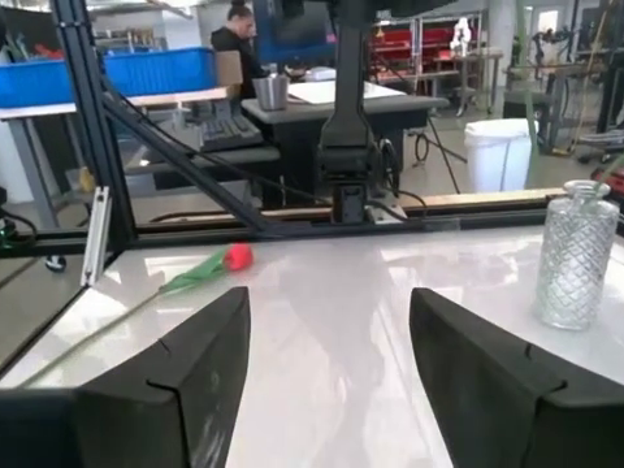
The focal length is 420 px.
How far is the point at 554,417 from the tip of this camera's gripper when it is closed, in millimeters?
59

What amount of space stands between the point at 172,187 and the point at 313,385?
766 millimetres

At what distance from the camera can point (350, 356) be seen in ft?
1.290

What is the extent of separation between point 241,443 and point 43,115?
8.567 ft

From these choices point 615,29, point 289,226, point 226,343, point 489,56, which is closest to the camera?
point 226,343

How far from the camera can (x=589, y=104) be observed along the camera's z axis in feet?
14.085

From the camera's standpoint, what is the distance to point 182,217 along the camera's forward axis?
78.0 cm

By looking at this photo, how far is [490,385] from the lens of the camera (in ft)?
0.235

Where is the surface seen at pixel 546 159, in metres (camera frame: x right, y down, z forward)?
(2.296, -0.733, 4.213)

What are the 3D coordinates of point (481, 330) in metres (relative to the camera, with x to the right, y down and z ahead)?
(0.032, 0.018, 0.080)

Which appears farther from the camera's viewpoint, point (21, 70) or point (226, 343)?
point (21, 70)

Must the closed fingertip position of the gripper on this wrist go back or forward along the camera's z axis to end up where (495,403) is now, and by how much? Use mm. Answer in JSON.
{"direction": "back", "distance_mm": 39}

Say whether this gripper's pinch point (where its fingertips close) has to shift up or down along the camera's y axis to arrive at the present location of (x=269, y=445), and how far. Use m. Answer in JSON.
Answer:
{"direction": "down", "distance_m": 0.135}

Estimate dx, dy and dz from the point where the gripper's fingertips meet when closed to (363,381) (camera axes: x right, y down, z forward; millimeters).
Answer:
(38, 107, 252)

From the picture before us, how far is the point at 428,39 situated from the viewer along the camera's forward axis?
4.667 metres

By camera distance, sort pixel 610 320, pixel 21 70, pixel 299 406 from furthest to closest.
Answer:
pixel 21 70
pixel 610 320
pixel 299 406

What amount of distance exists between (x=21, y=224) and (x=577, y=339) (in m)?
0.846

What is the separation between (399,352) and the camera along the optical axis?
1.297 feet

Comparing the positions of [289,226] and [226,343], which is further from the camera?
[289,226]

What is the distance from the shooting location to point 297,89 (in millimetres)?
1379

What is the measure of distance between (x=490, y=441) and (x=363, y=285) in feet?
1.475

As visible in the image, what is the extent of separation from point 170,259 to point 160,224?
13.4 cm

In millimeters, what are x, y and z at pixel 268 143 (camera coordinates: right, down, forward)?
(-113, -232, 1081)

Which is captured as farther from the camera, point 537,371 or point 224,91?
point 224,91

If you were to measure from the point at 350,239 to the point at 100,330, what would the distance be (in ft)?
1.206

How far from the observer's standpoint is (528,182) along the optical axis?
355.1 cm

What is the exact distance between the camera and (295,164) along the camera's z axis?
1.032m
